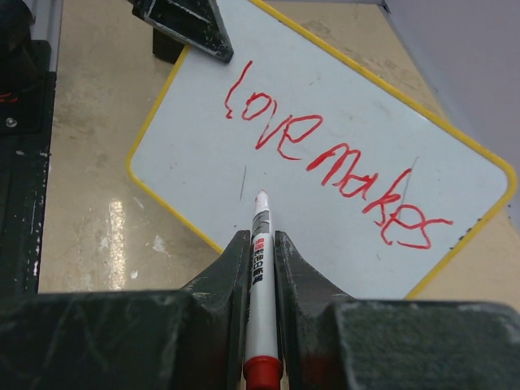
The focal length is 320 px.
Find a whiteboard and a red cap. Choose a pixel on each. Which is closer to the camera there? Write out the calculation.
Whiteboard: at (288, 114), depth ≈ 27.5 cm
Red cap: at (262, 370), depth ≈ 7.8 cm
Compare the depths: 7.8 < 27.5
Closer: red cap
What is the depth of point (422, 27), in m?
0.706
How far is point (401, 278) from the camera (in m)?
0.261
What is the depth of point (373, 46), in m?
0.701
